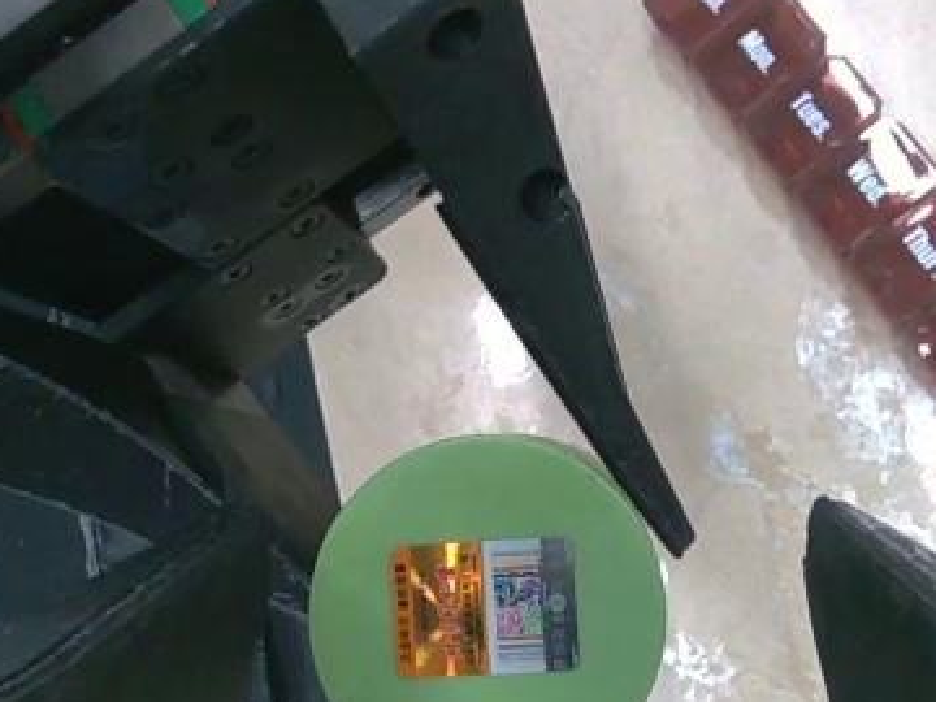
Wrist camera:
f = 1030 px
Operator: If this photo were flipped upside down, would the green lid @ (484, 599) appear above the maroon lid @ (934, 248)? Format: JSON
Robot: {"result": "yes"}
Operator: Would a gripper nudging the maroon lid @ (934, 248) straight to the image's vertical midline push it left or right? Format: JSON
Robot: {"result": "left"}
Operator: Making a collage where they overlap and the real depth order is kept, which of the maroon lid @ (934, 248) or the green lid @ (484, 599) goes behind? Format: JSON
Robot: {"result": "the maroon lid"}
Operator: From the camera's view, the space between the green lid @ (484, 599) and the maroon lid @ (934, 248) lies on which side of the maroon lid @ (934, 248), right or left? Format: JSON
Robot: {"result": "left"}
